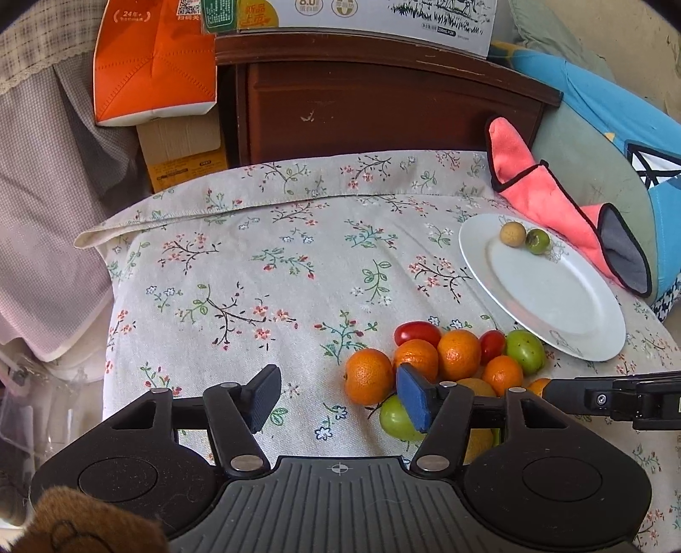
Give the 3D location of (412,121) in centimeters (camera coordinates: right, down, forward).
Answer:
(8.6, -21.1, 34.2)

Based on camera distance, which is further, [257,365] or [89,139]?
[89,139]

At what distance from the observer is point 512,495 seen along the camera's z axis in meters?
0.05

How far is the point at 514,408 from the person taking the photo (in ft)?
0.26

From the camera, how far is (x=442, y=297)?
0.24 metres

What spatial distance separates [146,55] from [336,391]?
0.43 metres

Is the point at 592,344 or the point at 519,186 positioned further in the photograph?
the point at 519,186

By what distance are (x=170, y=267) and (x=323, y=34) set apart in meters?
0.26

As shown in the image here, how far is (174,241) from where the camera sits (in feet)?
0.86

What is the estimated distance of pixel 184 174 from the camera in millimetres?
428

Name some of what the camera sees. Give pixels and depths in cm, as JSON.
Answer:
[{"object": "orange carton", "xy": [153, 60], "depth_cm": 26.0}, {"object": "dark wooden cabinet", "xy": [383, 106], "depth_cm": 31.8}, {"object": "white plate", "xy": [553, 298], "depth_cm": 25.4}]

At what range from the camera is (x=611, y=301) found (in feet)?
0.83

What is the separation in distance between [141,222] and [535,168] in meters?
0.49

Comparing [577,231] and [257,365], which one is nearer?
[257,365]

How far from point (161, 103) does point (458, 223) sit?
15.11 inches

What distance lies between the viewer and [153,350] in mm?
189

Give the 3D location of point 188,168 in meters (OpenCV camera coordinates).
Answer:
(-0.237, -0.194, 0.425)

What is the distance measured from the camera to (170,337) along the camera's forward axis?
19.7 centimetres
